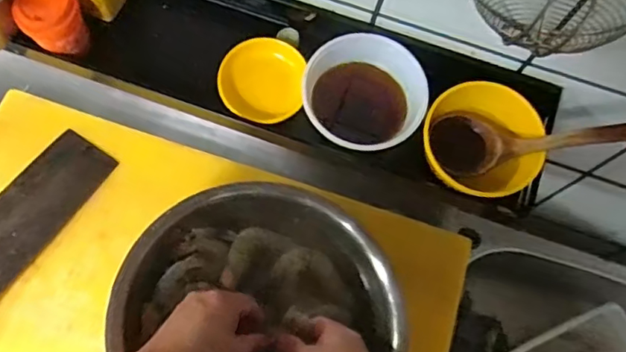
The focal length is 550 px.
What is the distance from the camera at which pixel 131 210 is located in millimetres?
624

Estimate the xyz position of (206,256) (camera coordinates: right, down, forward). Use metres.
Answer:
(-0.110, 0.084, 0.562)

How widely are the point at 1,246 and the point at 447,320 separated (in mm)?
500

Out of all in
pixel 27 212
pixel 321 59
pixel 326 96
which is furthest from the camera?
pixel 326 96

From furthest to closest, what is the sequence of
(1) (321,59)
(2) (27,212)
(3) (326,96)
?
(3) (326,96) > (2) (27,212) > (1) (321,59)

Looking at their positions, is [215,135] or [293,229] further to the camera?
[215,135]

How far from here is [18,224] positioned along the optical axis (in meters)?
0.590

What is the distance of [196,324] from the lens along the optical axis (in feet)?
1.500

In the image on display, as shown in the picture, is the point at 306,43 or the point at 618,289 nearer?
the point at 306,43

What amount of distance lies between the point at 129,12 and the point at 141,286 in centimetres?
29.0

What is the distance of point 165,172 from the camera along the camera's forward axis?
64.4 centimetres

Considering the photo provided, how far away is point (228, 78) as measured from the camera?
543 mm

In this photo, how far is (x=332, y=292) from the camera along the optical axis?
575mm

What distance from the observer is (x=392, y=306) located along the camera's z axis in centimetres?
52.6

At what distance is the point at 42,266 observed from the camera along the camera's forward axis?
0.577 metres

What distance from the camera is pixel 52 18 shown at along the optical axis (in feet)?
1.613

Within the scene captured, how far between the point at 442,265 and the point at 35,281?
451 mm

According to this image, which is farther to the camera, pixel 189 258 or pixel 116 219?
pixel 116 219

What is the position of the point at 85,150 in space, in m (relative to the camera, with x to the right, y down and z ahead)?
(-0.273, -0.031, 0.639)

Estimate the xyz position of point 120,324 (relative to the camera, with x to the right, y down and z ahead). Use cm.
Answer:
(-18.0, 13.9, 49.8)

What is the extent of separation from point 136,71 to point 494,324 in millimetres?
597

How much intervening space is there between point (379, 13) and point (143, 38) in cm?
25.5

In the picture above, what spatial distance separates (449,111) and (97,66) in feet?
1.232
